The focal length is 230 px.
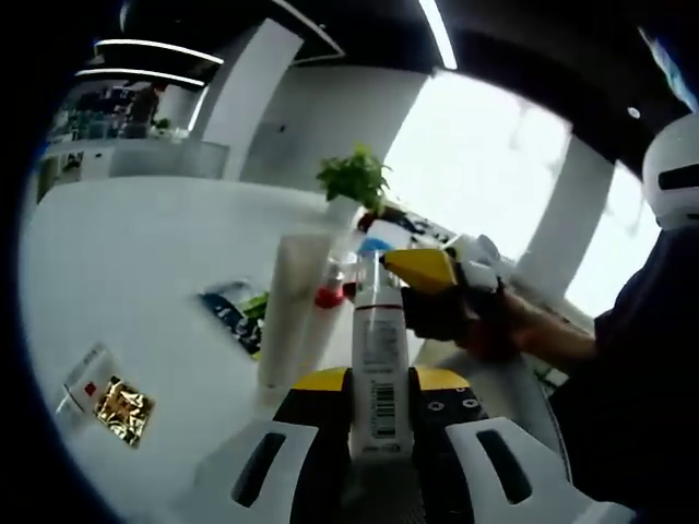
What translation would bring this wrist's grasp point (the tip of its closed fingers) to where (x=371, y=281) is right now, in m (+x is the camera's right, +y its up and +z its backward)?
(0.002, 0.044, -0.001)

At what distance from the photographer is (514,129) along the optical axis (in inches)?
67.89

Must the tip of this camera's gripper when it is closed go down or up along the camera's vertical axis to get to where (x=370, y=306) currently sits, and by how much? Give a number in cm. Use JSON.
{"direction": "up", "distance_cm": 3.2}

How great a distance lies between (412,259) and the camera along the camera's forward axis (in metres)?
0.132

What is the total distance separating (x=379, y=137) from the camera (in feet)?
7.335

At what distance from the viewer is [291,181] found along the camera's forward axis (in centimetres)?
267.9

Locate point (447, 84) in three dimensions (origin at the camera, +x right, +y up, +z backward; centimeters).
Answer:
(82.8, 204.4, -185.9)

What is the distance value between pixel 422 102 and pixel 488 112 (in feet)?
2.410

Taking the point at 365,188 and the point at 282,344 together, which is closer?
the point at 282,344

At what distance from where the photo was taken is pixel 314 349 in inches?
9.04

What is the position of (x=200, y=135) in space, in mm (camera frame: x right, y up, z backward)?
(-1851, 1434, -1656)

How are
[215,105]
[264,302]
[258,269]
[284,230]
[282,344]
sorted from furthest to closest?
[215,105]
[284,230]
[258,269]
[264,302]
[282,344]

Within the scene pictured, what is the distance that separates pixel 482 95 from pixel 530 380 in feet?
8.991

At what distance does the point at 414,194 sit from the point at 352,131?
104.9 centimetres

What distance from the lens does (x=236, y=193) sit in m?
0.820

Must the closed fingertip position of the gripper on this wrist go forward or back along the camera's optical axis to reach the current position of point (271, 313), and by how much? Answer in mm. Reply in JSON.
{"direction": "forward", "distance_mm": 33}

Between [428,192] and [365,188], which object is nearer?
[365,188]

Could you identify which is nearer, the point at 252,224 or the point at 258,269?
the point at 258,269

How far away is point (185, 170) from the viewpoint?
3.885 ft

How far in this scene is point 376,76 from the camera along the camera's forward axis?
81.39 inches

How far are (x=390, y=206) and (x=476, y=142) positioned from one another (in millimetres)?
1561

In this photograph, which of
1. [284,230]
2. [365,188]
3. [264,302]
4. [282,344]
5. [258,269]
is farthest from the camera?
[365,188]

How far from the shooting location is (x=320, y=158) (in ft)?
8.190

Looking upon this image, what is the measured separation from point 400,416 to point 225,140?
114.14 inches

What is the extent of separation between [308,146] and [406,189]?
4.441 ft

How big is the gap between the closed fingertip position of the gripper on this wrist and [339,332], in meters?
0.254

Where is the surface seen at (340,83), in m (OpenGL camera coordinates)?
(-0.406, 2.340, -2.206)
